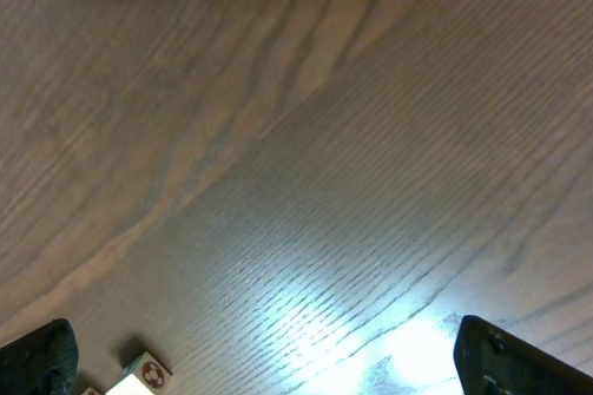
Prompt: Along the approach direction, how far is the cream cube at pixel (137,390) past the fingertips, in cm? Return JSON.
Response: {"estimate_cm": 12.3}

Prompt: In the image from the wrist camera, what shift lines the gripper up on the cream cube at pixel (137,390), in cm? Return JSON. Count right and down as positive.
Response: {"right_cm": -8.8, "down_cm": 16.0}

